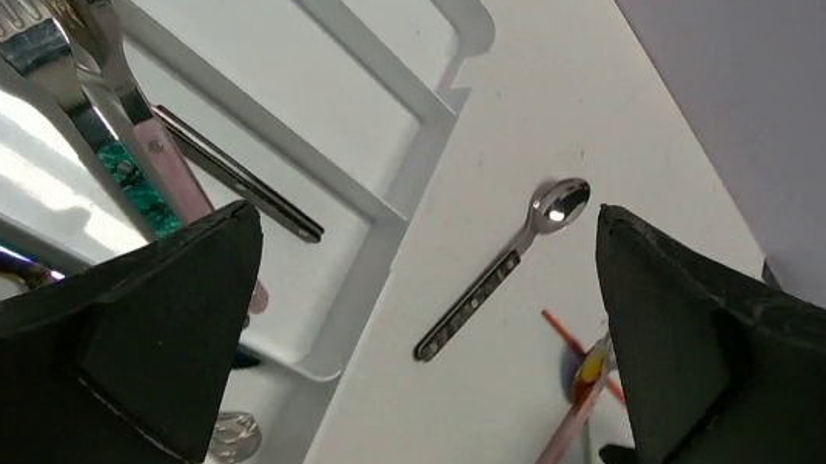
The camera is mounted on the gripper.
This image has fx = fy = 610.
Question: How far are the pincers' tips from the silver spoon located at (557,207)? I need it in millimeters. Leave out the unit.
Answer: 362

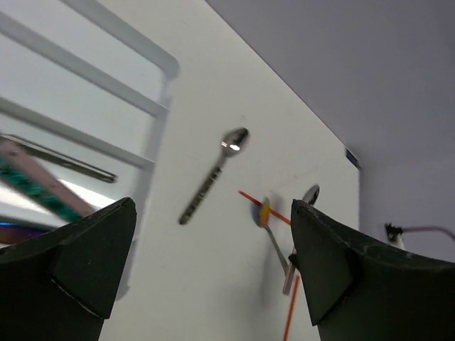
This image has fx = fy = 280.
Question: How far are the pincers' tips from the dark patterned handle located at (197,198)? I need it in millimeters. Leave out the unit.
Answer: 287

